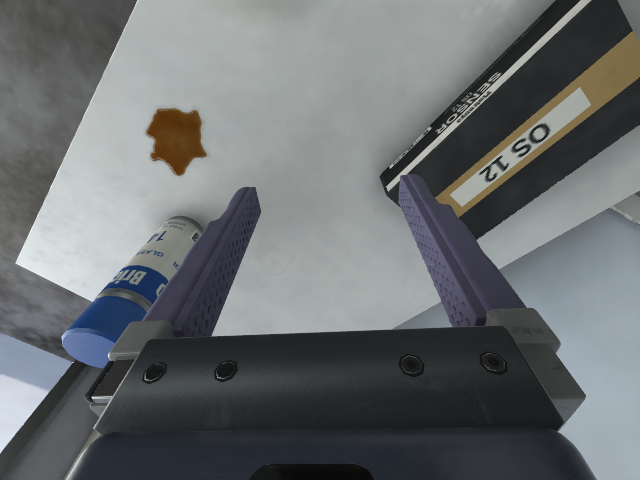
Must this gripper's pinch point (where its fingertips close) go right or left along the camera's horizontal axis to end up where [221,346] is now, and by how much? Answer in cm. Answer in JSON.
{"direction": "left", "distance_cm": 2.6}

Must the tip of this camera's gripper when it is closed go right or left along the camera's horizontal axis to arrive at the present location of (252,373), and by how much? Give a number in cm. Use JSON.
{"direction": "left", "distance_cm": 1.8}

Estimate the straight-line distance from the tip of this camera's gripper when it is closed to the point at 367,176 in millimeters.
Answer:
248

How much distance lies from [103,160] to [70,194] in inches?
3.52

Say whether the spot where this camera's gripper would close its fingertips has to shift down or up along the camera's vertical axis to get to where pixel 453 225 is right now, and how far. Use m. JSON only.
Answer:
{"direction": "down", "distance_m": 0.021}

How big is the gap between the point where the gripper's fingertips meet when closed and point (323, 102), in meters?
0.229

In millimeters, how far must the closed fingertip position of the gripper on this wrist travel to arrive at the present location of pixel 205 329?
100

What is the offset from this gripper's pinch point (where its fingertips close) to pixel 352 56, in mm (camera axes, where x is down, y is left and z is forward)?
(-178, -32, 154)

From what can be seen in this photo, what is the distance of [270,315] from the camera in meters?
0.566

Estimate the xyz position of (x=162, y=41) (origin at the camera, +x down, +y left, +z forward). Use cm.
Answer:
(-21.9, 17.4, 31.7)

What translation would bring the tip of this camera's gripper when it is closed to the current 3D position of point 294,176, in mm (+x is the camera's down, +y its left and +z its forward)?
(-62, 40, 235)

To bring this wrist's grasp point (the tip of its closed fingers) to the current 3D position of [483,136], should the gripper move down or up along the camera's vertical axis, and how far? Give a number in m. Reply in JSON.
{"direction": "up", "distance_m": 0.084}

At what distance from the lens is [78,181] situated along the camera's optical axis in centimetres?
41.5

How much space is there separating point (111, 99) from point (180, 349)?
1.360ft

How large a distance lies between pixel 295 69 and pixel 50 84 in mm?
1335

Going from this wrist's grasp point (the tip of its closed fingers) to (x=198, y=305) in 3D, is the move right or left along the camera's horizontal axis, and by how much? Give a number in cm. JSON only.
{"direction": "left", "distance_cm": 4.3}

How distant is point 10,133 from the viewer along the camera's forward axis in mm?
1214

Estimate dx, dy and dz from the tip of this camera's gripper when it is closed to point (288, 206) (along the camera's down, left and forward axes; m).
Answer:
(-0.024, 0.051, 0.262)

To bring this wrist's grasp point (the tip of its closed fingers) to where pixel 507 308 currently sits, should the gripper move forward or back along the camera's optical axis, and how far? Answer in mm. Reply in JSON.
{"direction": "back", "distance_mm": 90}

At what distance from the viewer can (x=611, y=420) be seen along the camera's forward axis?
394mm
